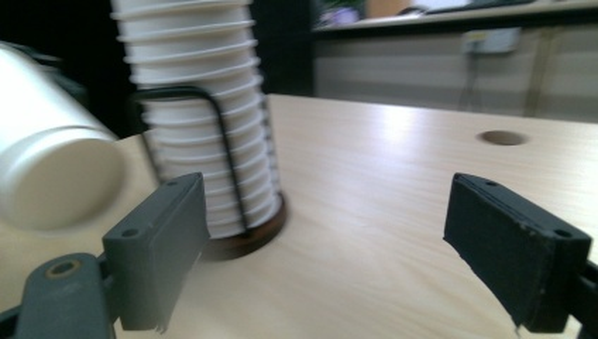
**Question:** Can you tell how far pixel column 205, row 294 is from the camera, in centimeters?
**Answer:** About 20.9 cm from the camera.

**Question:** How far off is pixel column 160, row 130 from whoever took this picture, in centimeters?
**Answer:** That's 20.9 cm.

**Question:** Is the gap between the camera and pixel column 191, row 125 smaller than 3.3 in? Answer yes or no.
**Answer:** No

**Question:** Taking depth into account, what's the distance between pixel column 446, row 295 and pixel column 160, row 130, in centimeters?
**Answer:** About 21.1 cm.

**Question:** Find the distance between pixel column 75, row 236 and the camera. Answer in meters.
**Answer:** Approximately 0.294 m.

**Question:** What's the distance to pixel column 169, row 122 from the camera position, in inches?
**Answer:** It's 7.9 in away.

